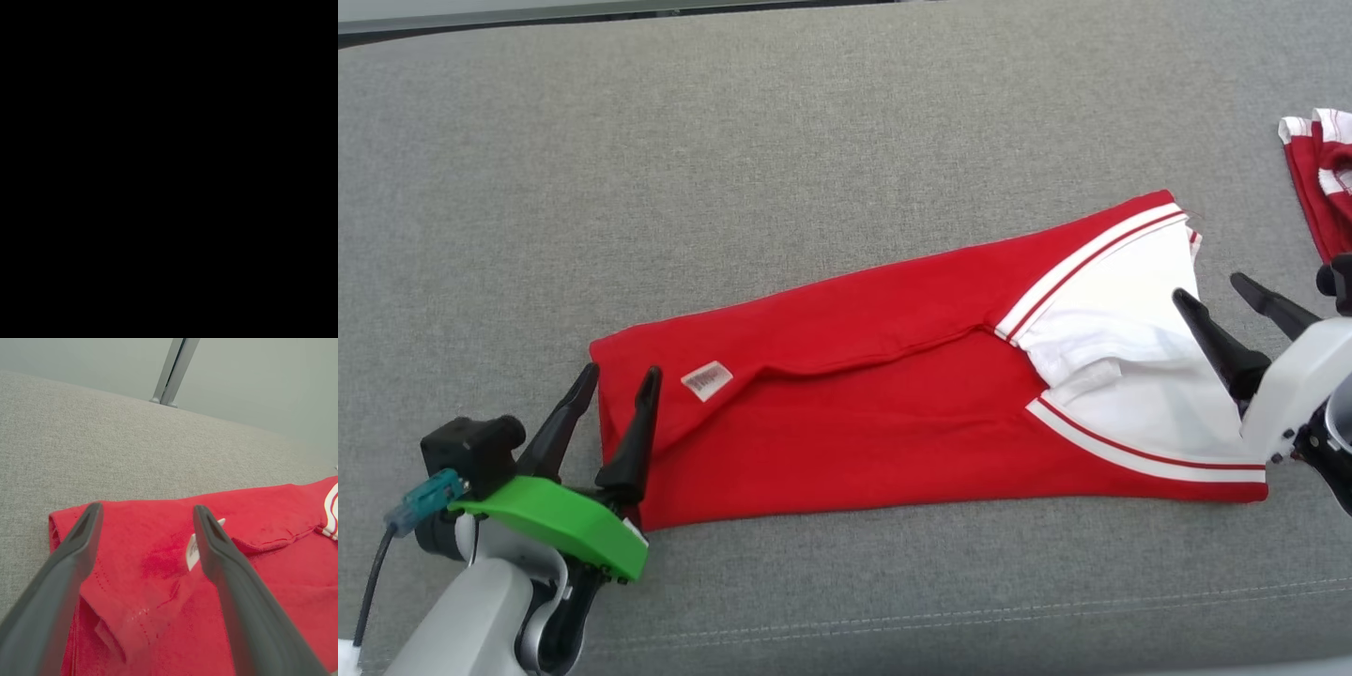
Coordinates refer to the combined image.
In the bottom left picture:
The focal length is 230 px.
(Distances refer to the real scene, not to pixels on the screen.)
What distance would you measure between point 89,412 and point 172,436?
4.39 inches

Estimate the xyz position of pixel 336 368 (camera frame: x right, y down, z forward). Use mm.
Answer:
(608, -507, 859)

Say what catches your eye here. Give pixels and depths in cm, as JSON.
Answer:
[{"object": "garment", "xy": [262, 564], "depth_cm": 21.5}]

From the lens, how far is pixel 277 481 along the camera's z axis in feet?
1.09

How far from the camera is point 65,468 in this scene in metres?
0.19

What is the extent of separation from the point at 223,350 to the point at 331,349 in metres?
0.40

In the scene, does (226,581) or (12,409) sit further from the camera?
(12,409)

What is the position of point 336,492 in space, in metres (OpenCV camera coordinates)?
(0.234, -0.021, 0.344)

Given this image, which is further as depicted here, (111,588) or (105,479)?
(105,479)

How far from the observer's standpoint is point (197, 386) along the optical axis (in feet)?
2.53

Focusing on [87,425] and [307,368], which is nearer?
[87,425]

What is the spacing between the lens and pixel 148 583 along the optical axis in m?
0.15

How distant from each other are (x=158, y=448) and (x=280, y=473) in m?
0.19

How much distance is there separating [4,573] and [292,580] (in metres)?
0.23

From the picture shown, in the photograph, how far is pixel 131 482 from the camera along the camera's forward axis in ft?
0.70

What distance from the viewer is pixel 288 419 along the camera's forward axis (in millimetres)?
989

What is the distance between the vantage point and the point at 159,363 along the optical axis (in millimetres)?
675

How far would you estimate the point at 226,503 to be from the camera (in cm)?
24.0
